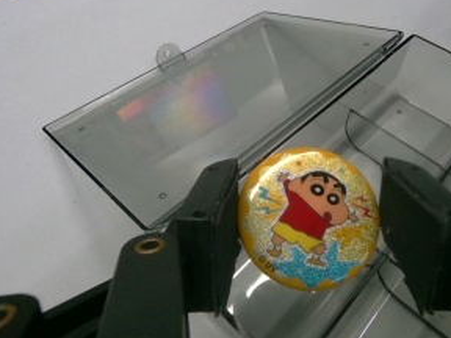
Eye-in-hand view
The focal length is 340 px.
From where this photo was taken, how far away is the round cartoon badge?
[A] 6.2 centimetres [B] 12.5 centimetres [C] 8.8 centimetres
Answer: [C] 8.8 centimetres
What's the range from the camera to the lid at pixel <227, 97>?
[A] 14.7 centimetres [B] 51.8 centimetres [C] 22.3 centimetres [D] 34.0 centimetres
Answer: [C] 22.3 centimetres
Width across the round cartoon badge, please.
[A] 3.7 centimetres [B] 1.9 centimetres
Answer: [A] 3.7 centimetres
